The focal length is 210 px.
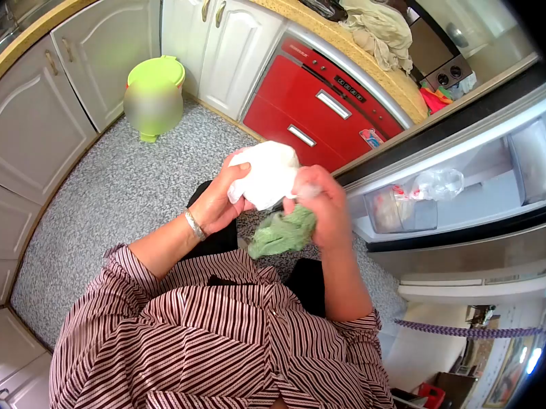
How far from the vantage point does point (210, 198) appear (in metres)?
0.304

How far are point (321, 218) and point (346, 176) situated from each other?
0.975 feet

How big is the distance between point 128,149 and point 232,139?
573 millimetres

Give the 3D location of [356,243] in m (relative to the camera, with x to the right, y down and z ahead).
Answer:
(0.544, 0.247, 1.266)

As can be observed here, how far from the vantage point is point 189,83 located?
3.052 feet

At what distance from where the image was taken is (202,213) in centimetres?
30.9

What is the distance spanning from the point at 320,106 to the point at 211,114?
598 mm

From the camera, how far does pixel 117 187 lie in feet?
2.640

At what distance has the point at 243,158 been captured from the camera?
32.1 centimetres

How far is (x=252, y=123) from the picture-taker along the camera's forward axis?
101.7cm

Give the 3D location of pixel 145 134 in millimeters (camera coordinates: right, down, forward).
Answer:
(-652, -370, 898)

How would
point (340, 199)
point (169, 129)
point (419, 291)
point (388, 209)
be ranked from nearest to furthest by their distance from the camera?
point (340, 199) → point (388, 209) → point (169, 129) → point (419, 291)

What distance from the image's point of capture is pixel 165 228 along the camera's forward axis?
1.025ft

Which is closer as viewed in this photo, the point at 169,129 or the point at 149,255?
the point at 149,255

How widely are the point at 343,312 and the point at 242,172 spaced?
0.940ft

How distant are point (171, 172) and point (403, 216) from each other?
96.4 cm

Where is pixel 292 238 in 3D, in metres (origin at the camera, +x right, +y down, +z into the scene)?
(0.027, 0.046, 0.284)

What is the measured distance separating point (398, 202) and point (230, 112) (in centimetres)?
89.4

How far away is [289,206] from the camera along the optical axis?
0.294 metres

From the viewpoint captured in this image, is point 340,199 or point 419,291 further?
point 419,291

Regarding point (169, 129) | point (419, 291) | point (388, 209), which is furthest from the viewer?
point (419, 291)

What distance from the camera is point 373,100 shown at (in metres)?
0.612
